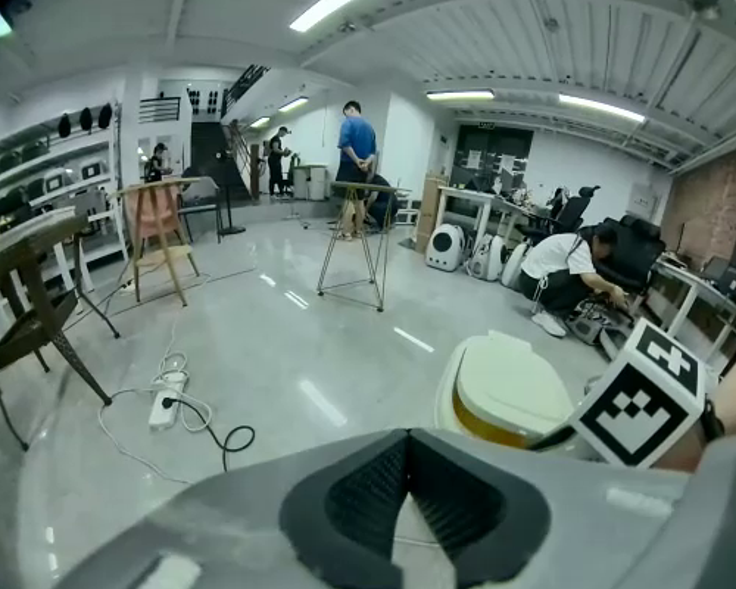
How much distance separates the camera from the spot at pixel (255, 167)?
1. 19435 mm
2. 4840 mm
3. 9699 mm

2. 4840 mm

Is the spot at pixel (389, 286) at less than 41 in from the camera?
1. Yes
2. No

2. No

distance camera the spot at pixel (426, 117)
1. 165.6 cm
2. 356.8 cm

2. 356.8 cm

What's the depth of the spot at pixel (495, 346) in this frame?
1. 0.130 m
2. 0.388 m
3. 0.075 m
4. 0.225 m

2. 0.388 m

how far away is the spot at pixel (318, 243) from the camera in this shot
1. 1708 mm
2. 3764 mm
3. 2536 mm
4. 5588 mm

3. 2536 mm

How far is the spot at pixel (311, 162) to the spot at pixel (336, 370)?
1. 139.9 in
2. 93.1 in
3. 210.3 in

3. 210.3 in

